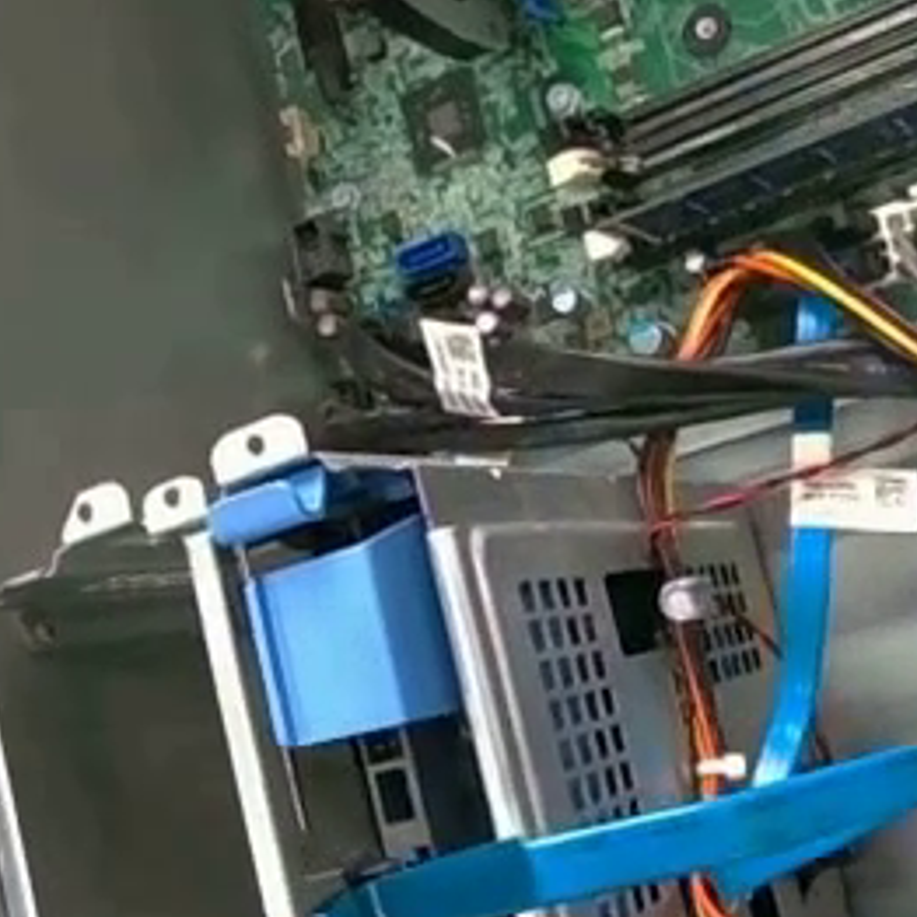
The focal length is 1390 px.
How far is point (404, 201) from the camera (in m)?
0.36
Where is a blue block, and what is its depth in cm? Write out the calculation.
Location: (348, 628)
Edges: (332, 553), (371, 731)
Size in the image = sqrt((371 - 332)^2 + (731 - 553)^2) = 182 px
Physical size: about 2.6 cm
Distance from the camera = focal length * physical size / size in the image = 1390 * 2.6 / 182 = 19.9 cm
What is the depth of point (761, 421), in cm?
29.7
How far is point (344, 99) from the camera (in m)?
0.37
